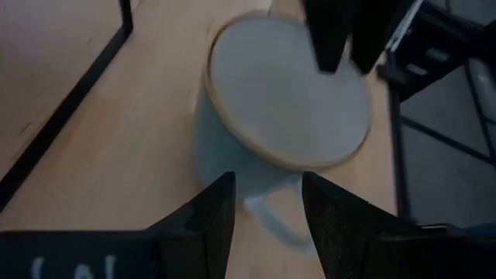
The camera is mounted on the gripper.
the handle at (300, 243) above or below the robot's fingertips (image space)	below
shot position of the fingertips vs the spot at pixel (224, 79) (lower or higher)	lower
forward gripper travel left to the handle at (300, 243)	8.1 centimeters
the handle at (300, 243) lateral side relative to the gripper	right
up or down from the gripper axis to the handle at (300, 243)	down
